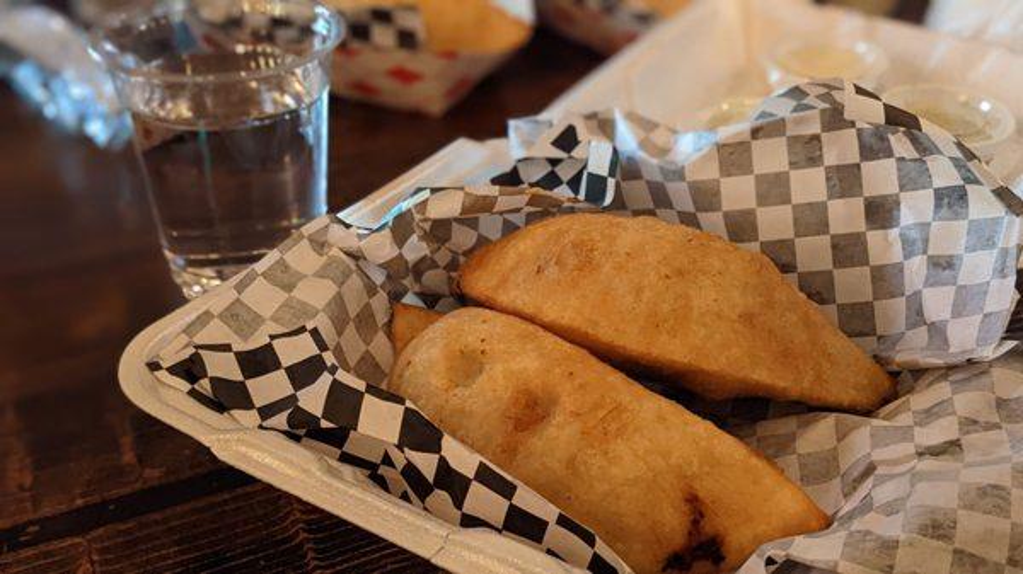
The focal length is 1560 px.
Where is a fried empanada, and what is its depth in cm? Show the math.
Position in the image: (676, 309)
Endpoints: (478, 251), (890, 380)
Span in the image = √((890 - 478)² + (380 - 251)²) = 432 px
True span ≈ 14.0 cm
Depth = focal length · true span / span in the image = 1560 · 14.0 / 432 = 50.6 cm
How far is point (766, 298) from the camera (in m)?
0.51
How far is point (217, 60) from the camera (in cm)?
65.7
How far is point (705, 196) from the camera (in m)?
0.56
